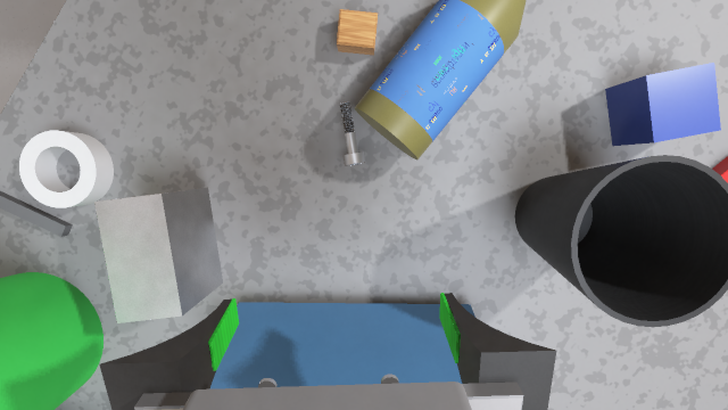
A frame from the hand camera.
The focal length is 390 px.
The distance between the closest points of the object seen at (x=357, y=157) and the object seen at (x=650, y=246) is 11.6 cm.
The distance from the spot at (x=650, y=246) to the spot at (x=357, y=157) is 19.0 cm.
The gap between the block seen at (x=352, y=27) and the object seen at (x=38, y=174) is 18.6 cm.
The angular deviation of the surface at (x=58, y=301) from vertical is 3°.
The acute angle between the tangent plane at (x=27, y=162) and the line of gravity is 90°.
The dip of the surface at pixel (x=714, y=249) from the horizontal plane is 83°.
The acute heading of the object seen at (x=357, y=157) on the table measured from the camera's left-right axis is 81°.
